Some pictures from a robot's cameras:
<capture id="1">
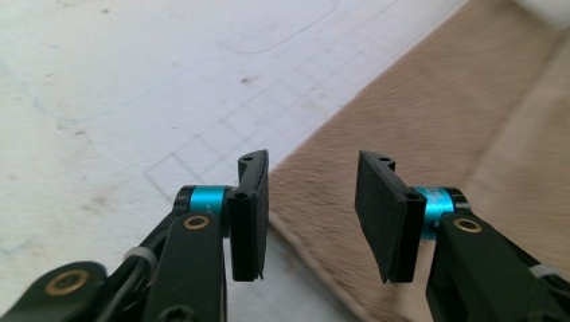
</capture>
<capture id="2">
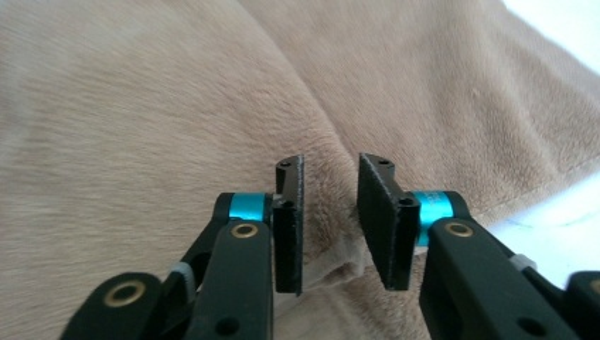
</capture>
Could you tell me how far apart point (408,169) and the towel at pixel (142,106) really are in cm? 16.0 centimeters
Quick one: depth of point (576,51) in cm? 17.5 centimeters
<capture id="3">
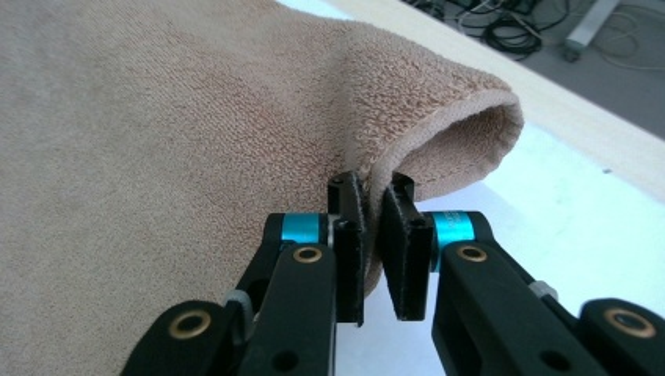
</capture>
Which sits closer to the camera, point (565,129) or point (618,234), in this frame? Point (618,234)
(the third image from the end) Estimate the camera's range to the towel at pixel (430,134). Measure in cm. 20.4 centimeters
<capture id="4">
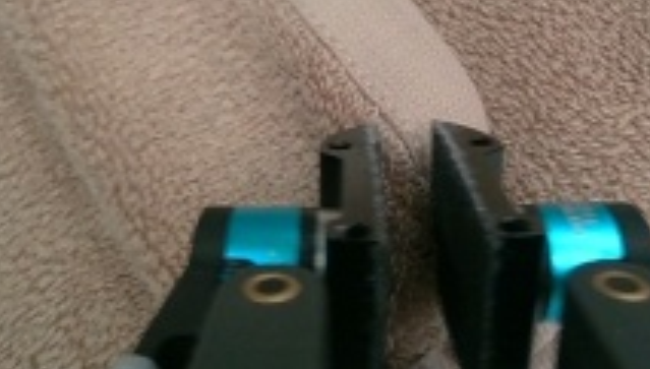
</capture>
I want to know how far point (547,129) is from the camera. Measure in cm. 10.4 centimeters
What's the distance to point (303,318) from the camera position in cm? 6.5 centimeters
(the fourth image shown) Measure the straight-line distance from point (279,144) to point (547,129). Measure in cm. 4.4 centimeters
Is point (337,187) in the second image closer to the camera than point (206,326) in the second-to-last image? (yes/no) No
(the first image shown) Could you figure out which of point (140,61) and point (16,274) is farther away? Point (140,61)
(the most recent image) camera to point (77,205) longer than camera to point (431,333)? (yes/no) Yes
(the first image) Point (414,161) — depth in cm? 18.9 centimeters
